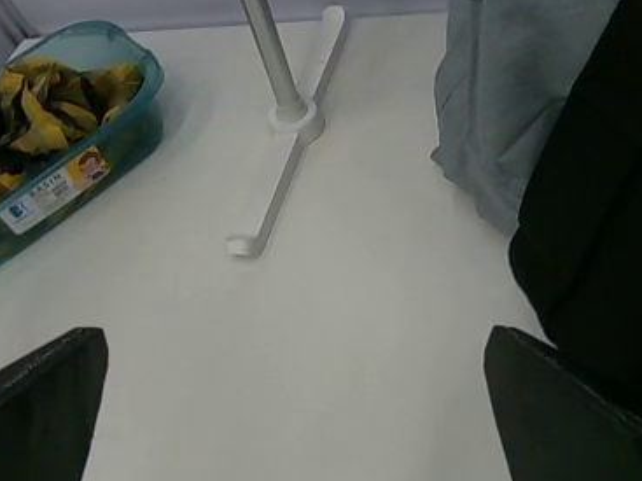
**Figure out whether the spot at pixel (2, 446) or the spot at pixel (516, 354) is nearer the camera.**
spot at pixel (2, 446)

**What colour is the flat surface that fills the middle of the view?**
White

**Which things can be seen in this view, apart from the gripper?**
A plastic basin with yellow and dark fabric, a stand base with a pole, grey cloth and a black item

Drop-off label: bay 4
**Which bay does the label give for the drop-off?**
Bay 4

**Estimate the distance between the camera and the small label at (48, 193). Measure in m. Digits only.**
0.73

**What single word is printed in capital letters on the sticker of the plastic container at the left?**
Basin

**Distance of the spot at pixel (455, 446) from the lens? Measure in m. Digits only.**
0.50

